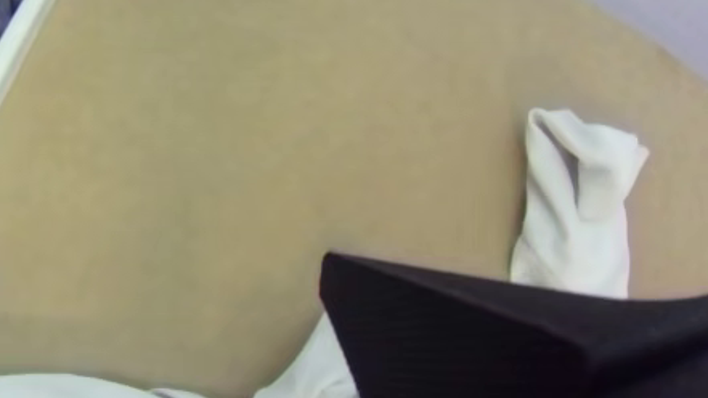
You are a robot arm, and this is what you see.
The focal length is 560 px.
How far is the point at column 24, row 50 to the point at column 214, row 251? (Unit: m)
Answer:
0.204 metres
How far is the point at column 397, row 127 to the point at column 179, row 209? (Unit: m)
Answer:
0.172 metres
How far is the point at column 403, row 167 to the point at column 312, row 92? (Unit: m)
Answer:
0.088 metres
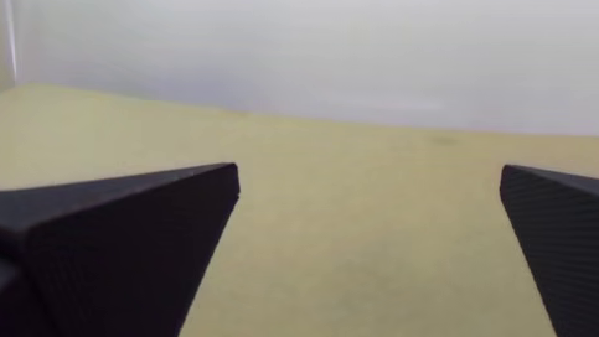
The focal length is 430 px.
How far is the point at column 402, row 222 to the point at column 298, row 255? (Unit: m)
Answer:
0.096 metres
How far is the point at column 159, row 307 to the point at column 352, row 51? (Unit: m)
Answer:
0.638 metres
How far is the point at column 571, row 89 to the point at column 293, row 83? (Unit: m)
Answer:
0.466 metres
